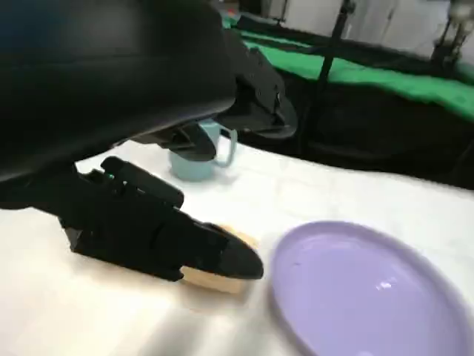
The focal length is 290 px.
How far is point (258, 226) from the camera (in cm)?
39.2
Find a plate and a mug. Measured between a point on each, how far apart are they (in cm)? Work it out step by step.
Plate: pixel (370, 297), depth ≈ 30.6 cm
Mug: pixel (192, 170), depth ≈ 45.5 cm
Offset in the image plane ≈ 25.3 cm
Depth offset = 45.5 − 30.6 = 14.9 cm
Distance = √(offset in the image plane² + depth offset²) = √(25.3² + 14.9²) = 29.4 cm
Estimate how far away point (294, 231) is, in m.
0.353
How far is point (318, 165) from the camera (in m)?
0.563
